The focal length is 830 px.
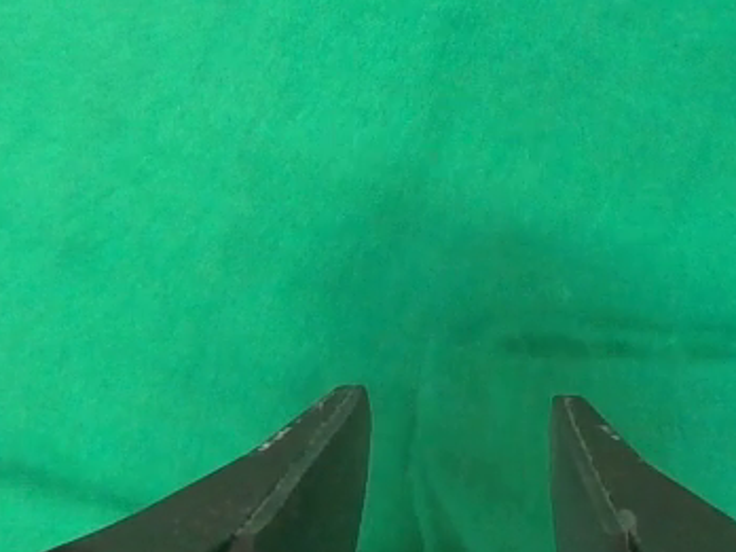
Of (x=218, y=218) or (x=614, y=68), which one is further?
(x=218, y=218)

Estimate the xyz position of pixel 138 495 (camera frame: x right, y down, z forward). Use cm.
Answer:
(-5.5, 5.3, 20.7)

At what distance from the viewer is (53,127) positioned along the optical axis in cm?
19.5

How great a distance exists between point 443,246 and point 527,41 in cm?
4.6

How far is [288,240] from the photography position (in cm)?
18.7

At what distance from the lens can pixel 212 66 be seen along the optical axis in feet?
0.606

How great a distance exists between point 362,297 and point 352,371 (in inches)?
0.68

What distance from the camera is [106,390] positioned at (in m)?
0.204

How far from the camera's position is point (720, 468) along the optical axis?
174 mm

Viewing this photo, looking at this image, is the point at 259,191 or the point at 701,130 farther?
the point at 259,191

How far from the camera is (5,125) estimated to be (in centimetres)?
19.8

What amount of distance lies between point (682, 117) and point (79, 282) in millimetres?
139

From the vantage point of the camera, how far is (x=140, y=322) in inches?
7.82

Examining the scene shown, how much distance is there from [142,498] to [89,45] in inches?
4.11

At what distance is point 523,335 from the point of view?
17.9cm

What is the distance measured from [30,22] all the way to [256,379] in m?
0.091

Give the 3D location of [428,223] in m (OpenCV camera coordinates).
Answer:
(0.013, -0.011, 0.180)

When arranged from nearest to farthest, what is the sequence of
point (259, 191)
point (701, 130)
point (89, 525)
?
point (701, 130)
point (259, 191)
point (89, 525)

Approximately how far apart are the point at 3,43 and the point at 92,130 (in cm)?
2.6

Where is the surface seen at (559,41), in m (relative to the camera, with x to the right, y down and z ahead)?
(0.039, -0.048, 0.168)

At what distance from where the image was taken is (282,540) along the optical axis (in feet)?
0.276

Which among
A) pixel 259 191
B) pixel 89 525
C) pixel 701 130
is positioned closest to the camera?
pixel 701 130
